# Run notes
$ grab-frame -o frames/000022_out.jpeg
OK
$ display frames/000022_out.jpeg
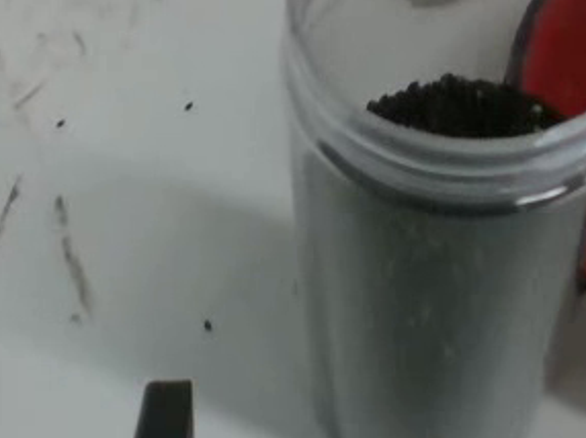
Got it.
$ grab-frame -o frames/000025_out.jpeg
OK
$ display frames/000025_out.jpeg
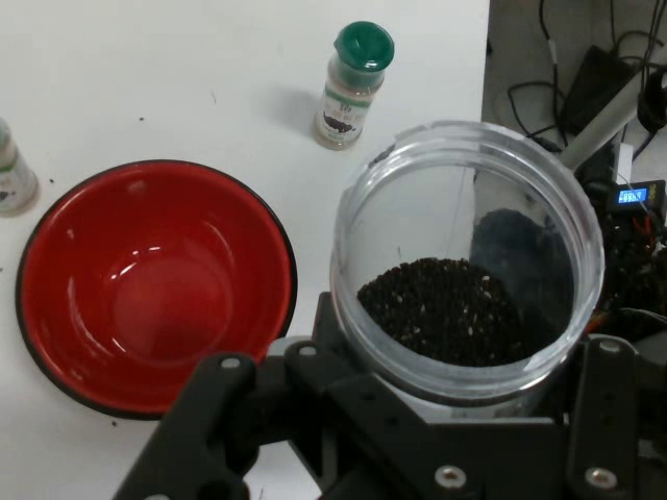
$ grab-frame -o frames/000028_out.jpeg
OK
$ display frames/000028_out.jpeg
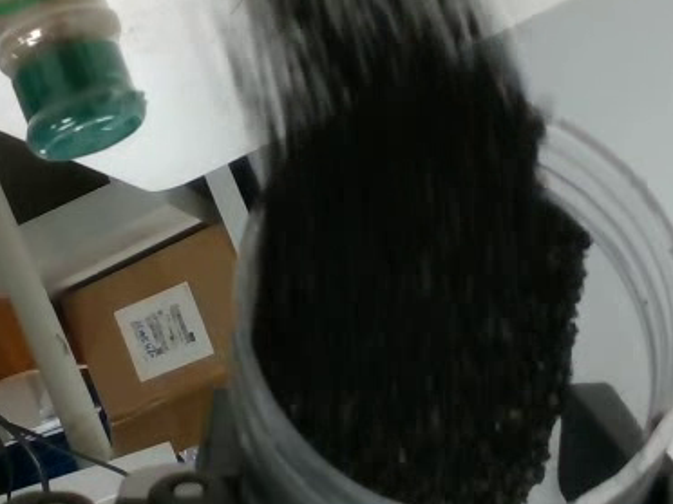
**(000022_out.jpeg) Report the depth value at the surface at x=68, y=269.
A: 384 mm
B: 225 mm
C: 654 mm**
A

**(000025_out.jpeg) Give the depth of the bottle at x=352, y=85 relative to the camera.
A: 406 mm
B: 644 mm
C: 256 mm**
A

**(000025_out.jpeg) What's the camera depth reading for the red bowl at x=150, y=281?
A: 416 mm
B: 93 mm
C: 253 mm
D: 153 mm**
A

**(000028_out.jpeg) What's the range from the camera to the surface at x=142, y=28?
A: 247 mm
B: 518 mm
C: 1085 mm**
B

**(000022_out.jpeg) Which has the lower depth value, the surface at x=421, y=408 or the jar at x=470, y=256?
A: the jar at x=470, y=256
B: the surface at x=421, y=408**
A

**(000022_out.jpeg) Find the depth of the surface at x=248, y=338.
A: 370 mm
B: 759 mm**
A

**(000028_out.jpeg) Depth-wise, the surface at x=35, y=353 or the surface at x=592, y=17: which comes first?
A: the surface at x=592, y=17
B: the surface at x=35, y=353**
A

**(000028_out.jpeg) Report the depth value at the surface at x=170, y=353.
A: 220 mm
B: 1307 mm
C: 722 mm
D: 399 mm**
B

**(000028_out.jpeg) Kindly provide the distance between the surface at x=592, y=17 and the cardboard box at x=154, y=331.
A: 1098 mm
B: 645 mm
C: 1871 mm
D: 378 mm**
B

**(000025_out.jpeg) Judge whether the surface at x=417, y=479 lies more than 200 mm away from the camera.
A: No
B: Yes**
A

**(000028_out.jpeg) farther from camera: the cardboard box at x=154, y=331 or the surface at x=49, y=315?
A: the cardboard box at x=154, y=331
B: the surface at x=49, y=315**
A

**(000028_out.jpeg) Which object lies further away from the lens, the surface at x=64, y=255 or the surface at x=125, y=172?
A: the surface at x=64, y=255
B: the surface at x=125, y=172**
A

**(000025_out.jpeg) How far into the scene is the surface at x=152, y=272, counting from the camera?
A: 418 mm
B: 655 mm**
A

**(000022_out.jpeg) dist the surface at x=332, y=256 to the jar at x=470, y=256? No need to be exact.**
33 mm

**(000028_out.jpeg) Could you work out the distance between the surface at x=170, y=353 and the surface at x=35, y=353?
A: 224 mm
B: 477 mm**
A

